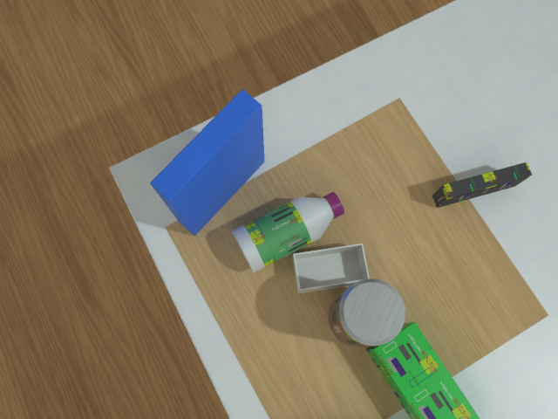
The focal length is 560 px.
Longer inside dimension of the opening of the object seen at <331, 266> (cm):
7.9 centimeters
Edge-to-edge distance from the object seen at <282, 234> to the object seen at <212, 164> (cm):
3.6 centimeters
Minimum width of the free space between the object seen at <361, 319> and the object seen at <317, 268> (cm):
0.6 centimeters
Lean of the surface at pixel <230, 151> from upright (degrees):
0°
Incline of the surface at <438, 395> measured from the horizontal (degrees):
0°
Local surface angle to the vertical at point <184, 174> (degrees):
90°
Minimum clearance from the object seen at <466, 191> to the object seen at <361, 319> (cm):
14.0 centimeters
